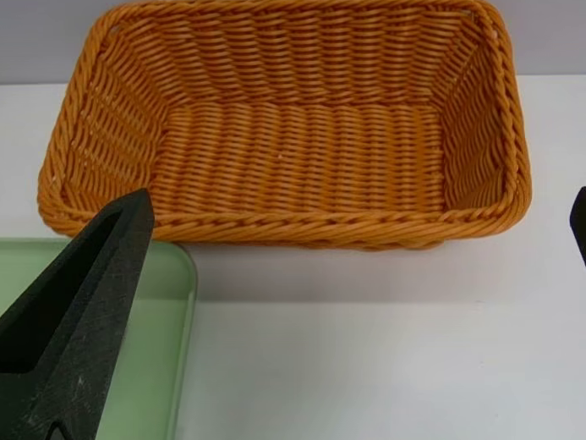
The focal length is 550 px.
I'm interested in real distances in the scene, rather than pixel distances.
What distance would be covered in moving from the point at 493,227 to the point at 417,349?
10.4cm

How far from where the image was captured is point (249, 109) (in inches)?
17.93

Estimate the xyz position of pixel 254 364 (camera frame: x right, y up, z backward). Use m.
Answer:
(-0.025, -0.095, -0.362)

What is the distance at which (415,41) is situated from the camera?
406mm

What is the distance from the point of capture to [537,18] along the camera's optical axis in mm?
411

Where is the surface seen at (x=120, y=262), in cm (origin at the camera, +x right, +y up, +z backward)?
(-3.1, -0.8, -9.9)

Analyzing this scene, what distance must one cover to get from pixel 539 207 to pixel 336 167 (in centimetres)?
15.4

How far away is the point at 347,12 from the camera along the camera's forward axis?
398mm

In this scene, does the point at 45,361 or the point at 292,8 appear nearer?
the point at 45,361

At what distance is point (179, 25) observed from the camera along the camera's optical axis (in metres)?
0.418

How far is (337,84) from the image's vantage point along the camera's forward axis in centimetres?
43.9

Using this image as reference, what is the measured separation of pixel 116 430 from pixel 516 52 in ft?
1.346

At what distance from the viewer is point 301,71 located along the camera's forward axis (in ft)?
1.424

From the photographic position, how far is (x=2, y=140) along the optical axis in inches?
18.99

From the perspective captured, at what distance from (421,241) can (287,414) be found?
5.58 inches

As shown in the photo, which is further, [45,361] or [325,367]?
[325,367]

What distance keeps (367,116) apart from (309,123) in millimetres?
46

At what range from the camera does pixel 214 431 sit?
0.343 metres

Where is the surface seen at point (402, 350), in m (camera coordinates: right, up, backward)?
(0.072, -0.086, -0.356)

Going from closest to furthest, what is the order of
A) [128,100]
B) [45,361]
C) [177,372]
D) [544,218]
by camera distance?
[45,361] → [177,372] → [544,218] → [128,100]

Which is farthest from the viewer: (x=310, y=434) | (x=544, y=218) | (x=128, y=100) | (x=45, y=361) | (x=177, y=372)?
(x=128, y=100)

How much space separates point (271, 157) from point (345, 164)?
0.191 feet
